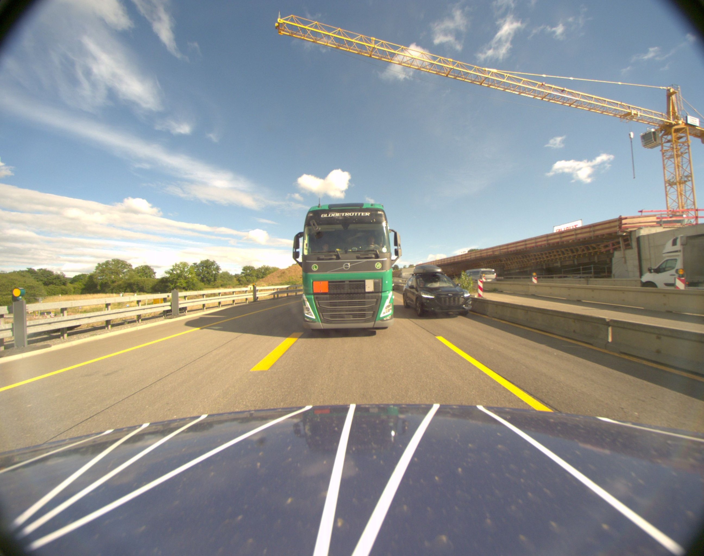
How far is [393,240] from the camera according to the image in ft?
23.0

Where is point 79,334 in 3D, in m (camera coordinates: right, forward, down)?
(-9.28, 8.39, 1.82)

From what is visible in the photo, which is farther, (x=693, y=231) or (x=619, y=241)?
(x=619, y=241)

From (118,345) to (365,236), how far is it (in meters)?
7.66

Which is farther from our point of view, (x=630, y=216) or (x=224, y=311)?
(x=630, y=216)

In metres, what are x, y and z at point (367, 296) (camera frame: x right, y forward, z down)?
(0.38, 6.53, 0.42)

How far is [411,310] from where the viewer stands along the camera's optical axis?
12.1 metres

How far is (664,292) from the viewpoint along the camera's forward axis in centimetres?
853

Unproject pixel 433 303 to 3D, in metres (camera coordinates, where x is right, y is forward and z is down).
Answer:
(2.99, 9.20, 0.85)

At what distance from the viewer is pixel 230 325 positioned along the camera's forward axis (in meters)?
9.57

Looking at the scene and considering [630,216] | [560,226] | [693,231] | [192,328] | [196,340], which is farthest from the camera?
[560,226]

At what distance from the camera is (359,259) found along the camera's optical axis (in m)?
6.19

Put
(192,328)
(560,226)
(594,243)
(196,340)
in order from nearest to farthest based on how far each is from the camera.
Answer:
(196,340) < (192,328) < (594,243) < (560,226)

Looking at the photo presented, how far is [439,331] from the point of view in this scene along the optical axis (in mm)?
7435

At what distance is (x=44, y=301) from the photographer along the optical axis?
6992 cm

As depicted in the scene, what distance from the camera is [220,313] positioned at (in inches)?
530

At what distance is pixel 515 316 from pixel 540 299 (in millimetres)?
9043

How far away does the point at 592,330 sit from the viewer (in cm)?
501

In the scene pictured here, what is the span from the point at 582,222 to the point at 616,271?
5.77 m

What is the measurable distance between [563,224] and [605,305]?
22194 millimetres

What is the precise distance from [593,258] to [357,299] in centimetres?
3309

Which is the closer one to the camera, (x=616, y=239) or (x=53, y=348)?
(x=53, y=348)

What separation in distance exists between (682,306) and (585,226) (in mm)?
22112
